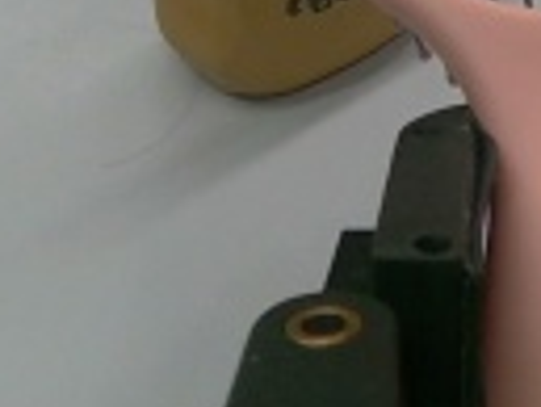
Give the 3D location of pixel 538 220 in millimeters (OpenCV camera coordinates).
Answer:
(24, 2, 80)

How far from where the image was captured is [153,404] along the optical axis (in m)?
0.22

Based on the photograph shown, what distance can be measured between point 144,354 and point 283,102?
3.40 inches

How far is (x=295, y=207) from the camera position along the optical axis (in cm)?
24.8

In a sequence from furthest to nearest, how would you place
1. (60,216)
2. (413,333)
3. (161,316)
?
(60,216) > (161,316) > (413,333)

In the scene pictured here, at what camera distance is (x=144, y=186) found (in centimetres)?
26.6

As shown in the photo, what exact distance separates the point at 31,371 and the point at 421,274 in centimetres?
18.2

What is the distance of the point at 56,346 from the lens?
237 millimetres

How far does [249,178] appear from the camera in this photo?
0.26 metres

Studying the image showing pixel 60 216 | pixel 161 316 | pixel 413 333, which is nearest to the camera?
pixel 413 333

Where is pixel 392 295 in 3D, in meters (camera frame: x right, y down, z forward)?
(0.009, 0.007, 0.068)

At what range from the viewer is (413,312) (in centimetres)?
6.7

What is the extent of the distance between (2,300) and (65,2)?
0.13 meters

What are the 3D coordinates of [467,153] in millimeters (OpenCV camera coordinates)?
(18, -5, 82)

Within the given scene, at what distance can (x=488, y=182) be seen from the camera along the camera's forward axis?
81 mm

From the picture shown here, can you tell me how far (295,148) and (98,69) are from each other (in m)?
0.08

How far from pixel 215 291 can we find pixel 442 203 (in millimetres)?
165

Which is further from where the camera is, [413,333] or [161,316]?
[161,316]

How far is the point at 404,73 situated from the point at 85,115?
96 mm

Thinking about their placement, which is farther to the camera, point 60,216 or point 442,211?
point 60,216

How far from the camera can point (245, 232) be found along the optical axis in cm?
24.6

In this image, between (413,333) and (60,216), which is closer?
(413,333)

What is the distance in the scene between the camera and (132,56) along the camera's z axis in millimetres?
306
